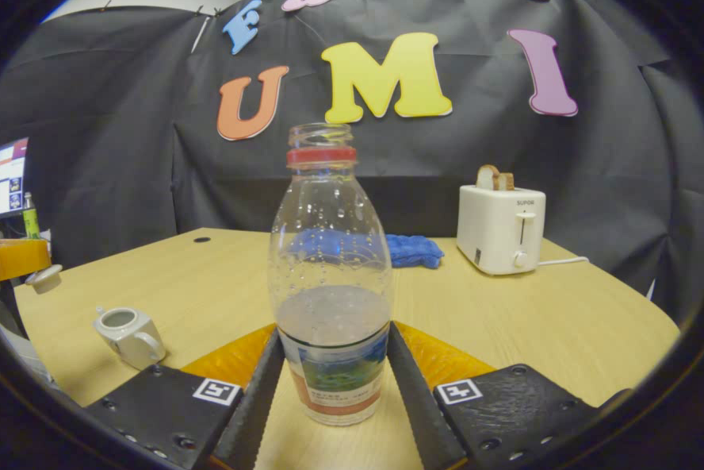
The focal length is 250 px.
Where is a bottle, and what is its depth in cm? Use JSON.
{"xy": [327, 268], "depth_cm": 9.7}
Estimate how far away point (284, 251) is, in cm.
10.0
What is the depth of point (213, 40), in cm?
86.2
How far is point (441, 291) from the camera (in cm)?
34.5
